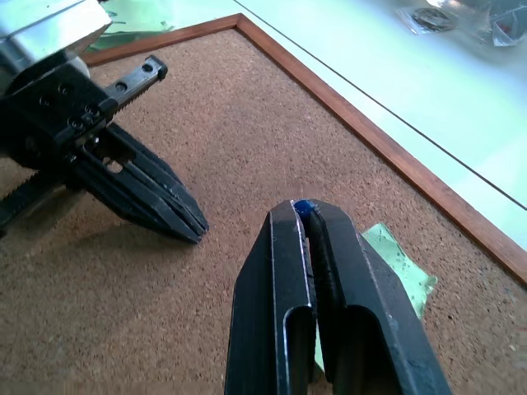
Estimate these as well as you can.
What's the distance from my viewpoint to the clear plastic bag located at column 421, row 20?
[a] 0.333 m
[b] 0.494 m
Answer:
a
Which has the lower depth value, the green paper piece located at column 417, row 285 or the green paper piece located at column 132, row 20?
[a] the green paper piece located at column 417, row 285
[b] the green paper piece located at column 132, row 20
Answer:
a
